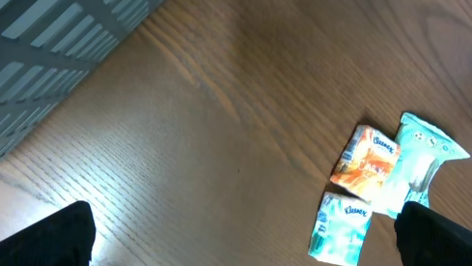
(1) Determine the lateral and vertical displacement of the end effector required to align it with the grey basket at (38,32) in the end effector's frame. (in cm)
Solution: You'd move 8.7 centimeters to the left and 4.3 centimeters up.
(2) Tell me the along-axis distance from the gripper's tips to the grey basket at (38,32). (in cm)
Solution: Still 6.3 centimeters.
